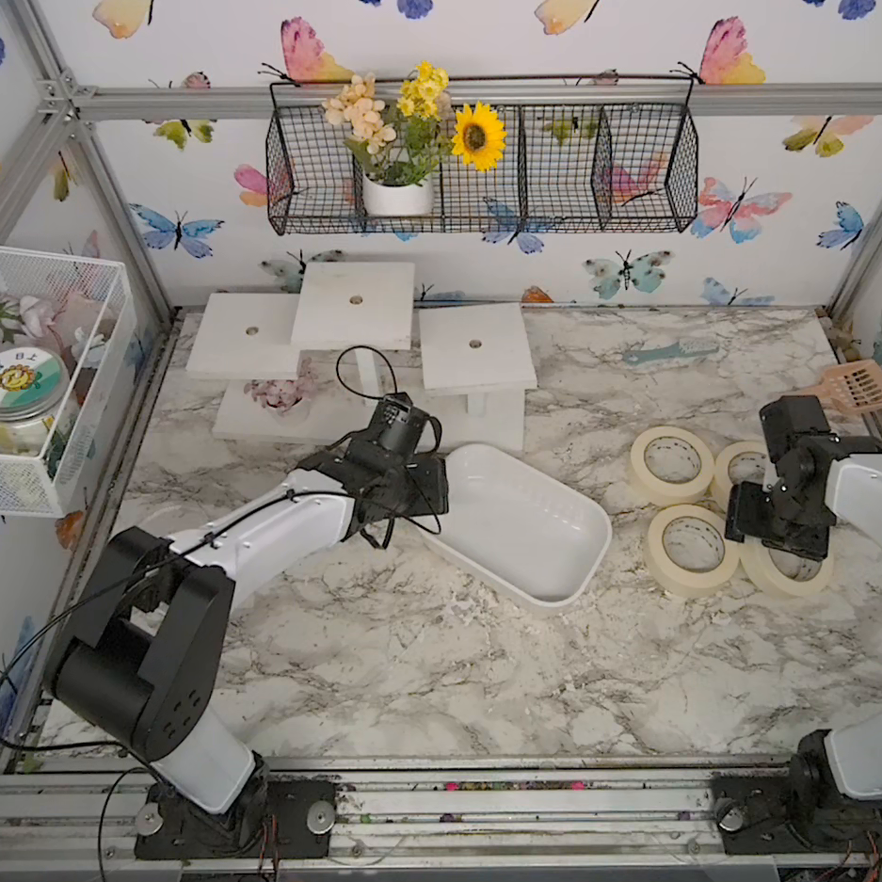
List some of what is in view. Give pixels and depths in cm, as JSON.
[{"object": "green lid jar", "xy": [15, 393], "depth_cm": 65.4}, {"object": "artificial flower pot", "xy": [403, 132], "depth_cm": 88.0}, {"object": "pink artificial flower", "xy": [278, 393], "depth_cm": 98.8}]
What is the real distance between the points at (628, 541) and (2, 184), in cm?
88.9
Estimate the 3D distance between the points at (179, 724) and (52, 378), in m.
0.370
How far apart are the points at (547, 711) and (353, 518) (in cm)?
37.2
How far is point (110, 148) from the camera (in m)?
1.026
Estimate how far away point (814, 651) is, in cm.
86.7
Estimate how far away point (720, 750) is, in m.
0.801
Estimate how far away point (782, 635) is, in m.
0.879
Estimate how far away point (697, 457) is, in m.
1.013
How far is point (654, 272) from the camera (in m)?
1.219
